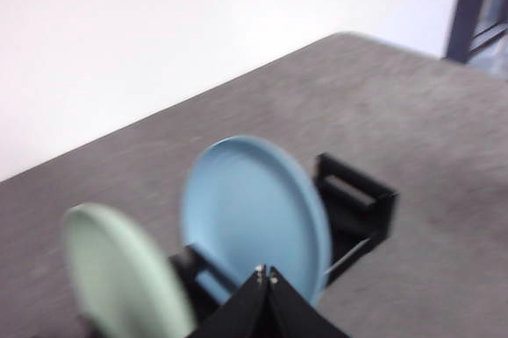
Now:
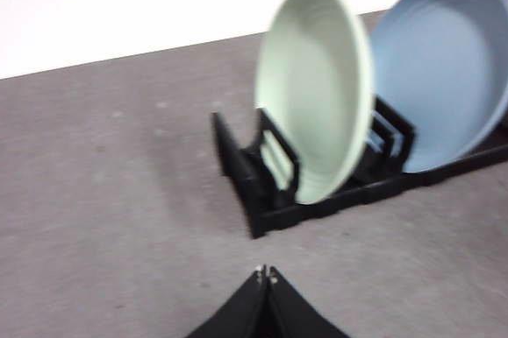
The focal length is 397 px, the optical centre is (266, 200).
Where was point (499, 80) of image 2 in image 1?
[311, 238]
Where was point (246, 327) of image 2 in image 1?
on the gripper
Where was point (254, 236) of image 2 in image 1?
out of view
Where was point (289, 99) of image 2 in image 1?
[114, 285]
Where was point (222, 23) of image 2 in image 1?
[28, 149]
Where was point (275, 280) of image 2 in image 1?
on the gripper
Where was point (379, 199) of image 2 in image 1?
out of view
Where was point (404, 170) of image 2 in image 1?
hidden
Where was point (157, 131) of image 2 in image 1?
out of view
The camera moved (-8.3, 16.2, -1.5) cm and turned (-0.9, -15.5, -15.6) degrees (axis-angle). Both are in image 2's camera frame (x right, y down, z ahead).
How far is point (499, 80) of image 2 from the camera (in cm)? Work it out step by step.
Same point in image 1: (311, 238)
Lens distortion: small
Without the rotation = (311, 238) rotated by (0.9, 15.5, 15.6) degrees = (412, 261)
Parallax in y = 261 - 80 = 181 px
Pixels from centre = 261 - 200 = 61 px
Depth = (focal length * move down - pixels from centre * move ahead) / parallax = (397 * 16.2 - 61 * (-1.5)) / 181 = (6431.4 - (-91.5)) / 181 = 6522.9 / 181 = 36.0 cm
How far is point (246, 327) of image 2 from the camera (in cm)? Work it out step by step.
Same point in image 1: it moves with the camera, so can't triangulate
Depth by eye: about 9.1 cm
